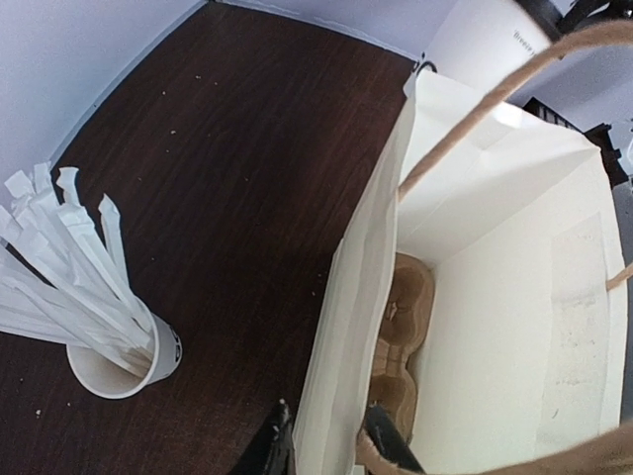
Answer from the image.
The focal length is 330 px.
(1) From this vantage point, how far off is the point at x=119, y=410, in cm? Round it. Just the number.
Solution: 29
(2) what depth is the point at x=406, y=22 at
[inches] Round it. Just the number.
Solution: 20
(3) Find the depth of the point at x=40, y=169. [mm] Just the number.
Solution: 148
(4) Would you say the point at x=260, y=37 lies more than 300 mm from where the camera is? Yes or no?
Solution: Yes
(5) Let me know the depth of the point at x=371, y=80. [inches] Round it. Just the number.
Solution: 19
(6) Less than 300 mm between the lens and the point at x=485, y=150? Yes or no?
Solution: Yes
